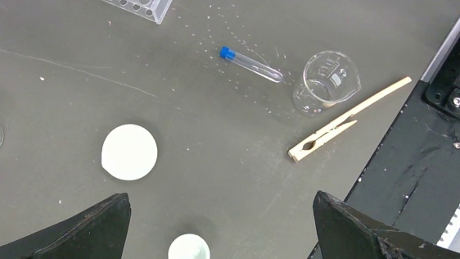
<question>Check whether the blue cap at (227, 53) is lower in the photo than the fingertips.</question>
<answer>no</answer>
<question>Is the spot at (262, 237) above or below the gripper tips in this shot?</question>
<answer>below</answer>
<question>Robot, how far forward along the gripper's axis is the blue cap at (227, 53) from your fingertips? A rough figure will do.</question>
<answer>about 11 inches</answer>
